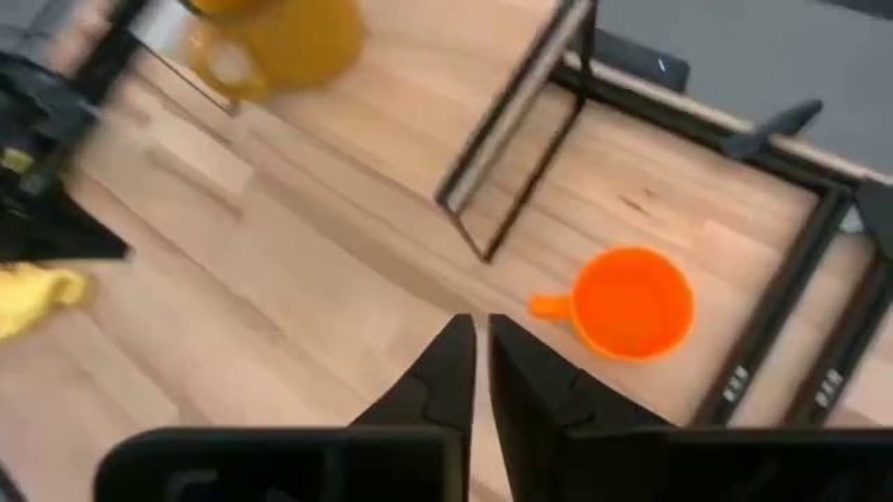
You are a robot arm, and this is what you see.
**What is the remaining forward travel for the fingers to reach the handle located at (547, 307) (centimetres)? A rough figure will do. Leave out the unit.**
25

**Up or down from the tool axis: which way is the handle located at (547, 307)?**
down

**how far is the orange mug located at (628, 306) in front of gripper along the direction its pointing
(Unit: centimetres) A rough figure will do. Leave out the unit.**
26

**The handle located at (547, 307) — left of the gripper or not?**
no

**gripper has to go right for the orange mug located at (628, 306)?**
yes

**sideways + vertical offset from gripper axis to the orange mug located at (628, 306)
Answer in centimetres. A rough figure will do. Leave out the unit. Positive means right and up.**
(15, -13)

